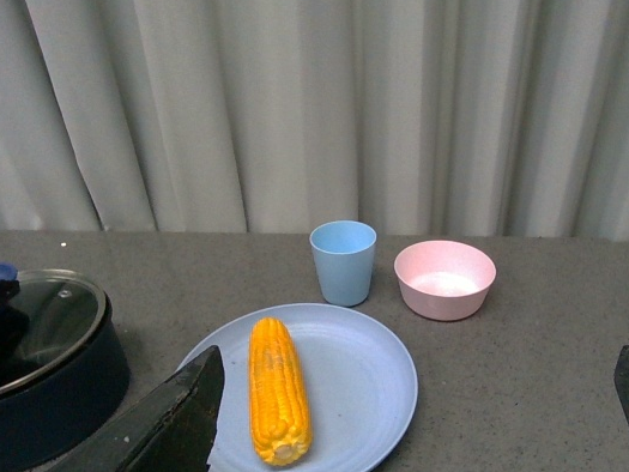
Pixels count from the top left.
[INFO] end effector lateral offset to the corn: left: 8 cm
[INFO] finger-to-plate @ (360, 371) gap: 39 cm
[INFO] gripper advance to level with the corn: 18 cm
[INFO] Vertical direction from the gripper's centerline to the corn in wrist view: down
